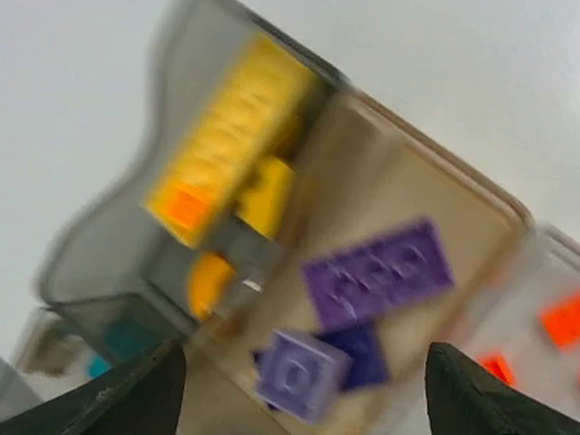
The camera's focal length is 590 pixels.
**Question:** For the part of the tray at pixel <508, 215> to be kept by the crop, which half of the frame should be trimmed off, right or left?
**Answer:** left

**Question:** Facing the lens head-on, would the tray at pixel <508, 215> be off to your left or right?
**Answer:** left

